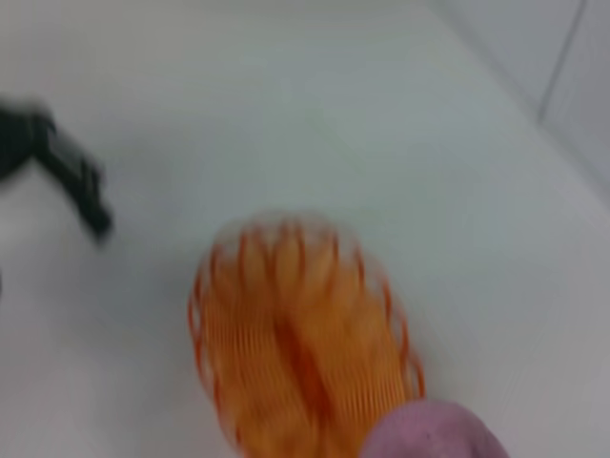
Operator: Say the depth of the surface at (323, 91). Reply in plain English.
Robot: 23.0 inches or so.
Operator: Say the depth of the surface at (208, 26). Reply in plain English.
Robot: 25.7 inches or so.
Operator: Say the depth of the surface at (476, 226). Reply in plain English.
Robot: 19.0 inches or so.
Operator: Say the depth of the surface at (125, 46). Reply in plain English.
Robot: 24.8 inches or so.
